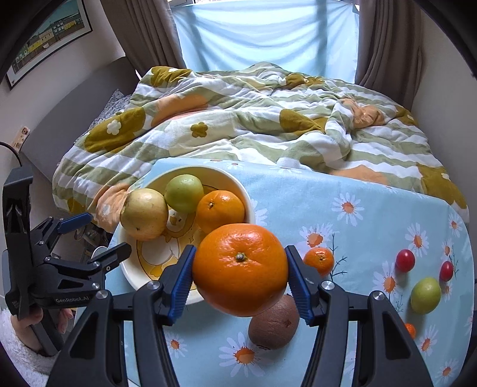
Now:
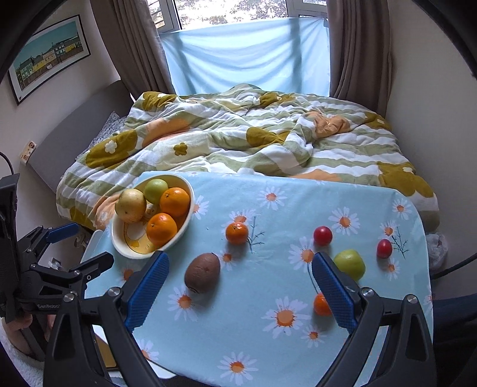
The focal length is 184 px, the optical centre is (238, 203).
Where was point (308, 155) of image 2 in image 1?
[349, 147]
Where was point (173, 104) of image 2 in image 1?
[188, 79]
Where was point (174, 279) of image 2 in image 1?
[228, 327]
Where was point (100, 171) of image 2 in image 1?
[101, 156]
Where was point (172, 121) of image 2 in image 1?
[187, 98]
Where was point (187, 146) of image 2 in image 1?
[207, 127]
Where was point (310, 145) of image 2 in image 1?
[349, 136]
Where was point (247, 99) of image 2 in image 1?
[272, 78]
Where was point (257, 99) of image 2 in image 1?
[283, 79]
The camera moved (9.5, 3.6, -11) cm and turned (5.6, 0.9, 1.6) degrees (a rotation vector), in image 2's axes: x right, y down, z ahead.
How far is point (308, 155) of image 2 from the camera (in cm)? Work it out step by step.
Same point in image 1: (349, 147)
Lens distortion: too large to triangulate
Depth ≈ 64.0 cm
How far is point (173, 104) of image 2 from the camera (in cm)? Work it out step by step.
Same point in image 1: (188, 79)
Lens distortion: too large to triangulate
Depth ≈ 86.6 cm
